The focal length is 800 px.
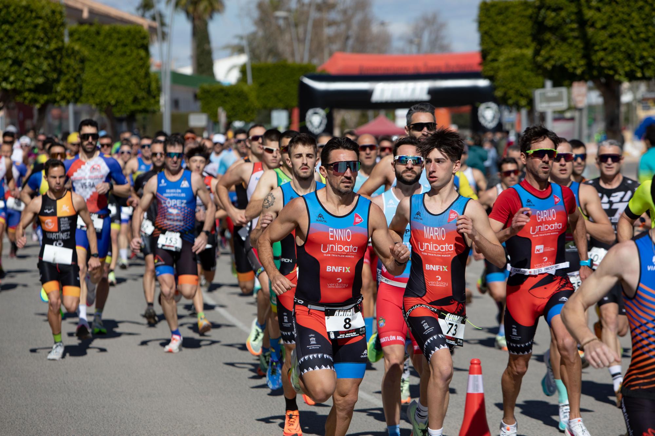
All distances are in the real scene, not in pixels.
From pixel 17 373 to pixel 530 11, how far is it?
20743mm

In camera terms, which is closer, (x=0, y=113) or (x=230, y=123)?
(x=0, y=113)

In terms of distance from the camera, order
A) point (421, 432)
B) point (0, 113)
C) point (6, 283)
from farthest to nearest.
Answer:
point (0, 113) > point (6, 283) > point (421, 432)

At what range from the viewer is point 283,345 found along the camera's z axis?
6.98 metres

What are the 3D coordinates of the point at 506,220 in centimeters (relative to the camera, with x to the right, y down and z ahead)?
(134, 2, 599)

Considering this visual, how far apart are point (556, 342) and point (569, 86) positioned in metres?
14.5

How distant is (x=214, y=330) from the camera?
10273mm

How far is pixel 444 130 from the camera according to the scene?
18.2ft

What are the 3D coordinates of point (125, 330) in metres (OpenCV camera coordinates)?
(-2.59, 1.44, 10.23)

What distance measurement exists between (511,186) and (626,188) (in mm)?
2348

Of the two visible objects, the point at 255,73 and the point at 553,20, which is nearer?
the point at 553,20

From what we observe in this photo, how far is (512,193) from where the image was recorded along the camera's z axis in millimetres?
6020

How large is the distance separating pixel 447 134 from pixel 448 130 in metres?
0.07

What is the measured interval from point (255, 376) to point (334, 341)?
3.06m

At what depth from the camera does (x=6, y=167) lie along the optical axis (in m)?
13.9

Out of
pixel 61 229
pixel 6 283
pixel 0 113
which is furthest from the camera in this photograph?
pixel 0 113

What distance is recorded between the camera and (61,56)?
85.0ft

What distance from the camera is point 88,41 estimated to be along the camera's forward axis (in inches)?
1344

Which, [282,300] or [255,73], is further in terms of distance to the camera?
[255,73]

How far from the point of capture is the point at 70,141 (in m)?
14.2

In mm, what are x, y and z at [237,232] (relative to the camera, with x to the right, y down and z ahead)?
(-1062, 174, 9430)

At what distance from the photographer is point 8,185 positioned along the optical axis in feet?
45.8

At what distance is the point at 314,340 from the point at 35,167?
354 inches
